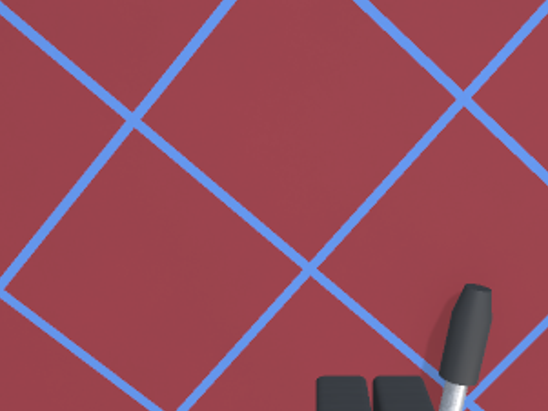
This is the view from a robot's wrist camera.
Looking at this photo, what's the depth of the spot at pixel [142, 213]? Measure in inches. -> about 6.7 inches
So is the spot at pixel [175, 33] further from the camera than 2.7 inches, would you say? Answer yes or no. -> yes
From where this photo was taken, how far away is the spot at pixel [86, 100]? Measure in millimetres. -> about 167 millimetres
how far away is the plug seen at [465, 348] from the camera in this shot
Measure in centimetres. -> about 16.3 centimetres
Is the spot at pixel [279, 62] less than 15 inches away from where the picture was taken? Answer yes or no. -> yes
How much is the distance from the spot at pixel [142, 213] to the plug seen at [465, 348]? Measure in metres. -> about 0.081 metres
